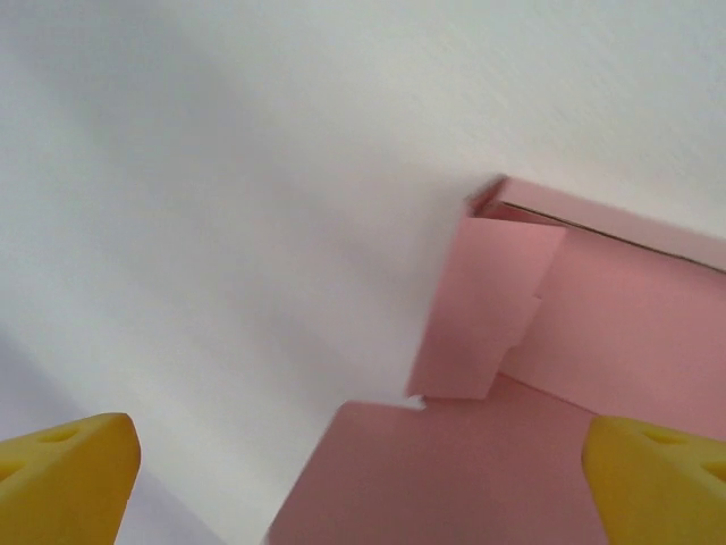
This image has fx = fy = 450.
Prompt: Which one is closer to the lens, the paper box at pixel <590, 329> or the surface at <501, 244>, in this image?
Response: surface at <501, 244>

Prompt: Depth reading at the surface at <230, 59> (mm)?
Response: 219

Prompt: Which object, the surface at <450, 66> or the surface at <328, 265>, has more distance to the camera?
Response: surface at <328, 265>

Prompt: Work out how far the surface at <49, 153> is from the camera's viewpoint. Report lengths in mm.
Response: 307

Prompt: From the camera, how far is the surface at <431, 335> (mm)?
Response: 189

